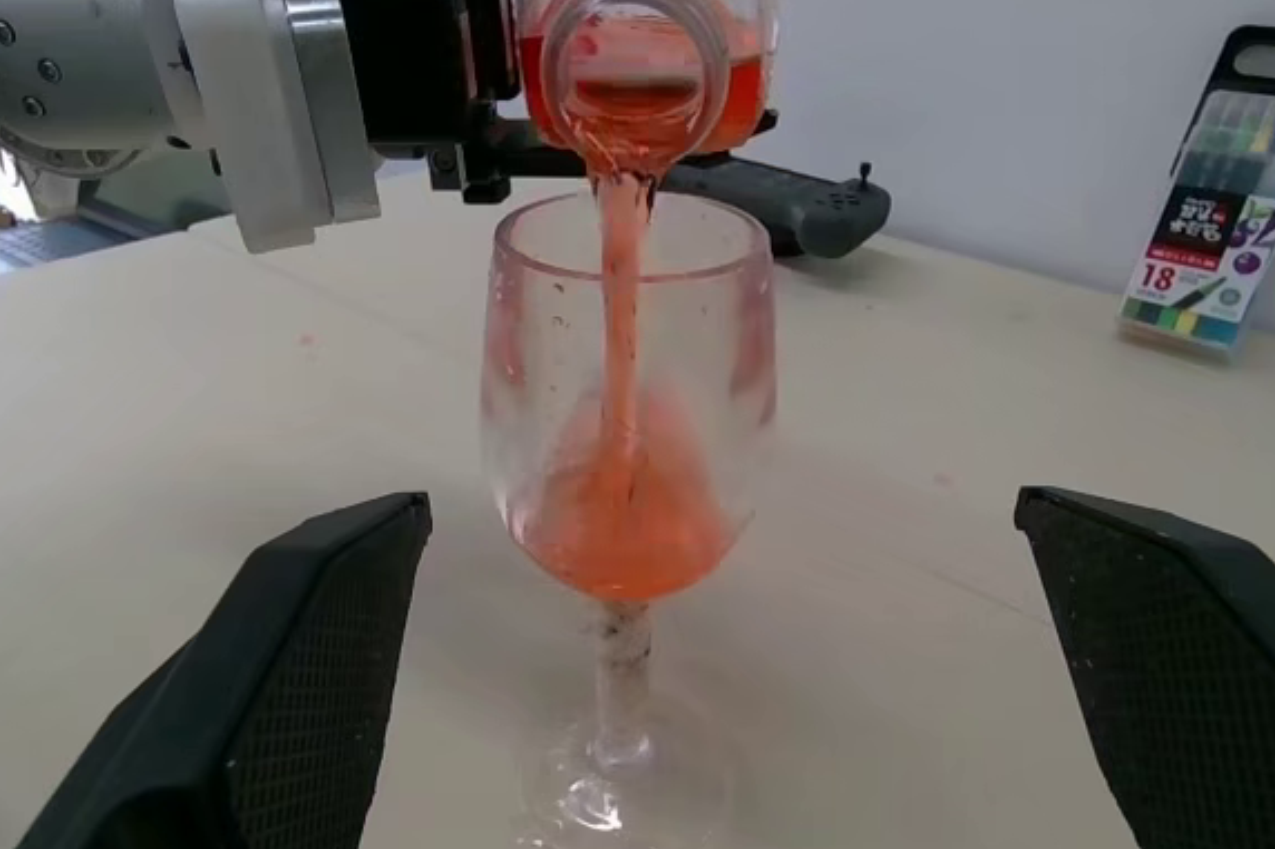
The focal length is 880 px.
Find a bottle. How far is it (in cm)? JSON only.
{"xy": [645, 47], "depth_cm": 17.0}
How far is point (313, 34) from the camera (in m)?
0.17
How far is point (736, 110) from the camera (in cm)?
18.4
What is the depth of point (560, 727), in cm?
28.5
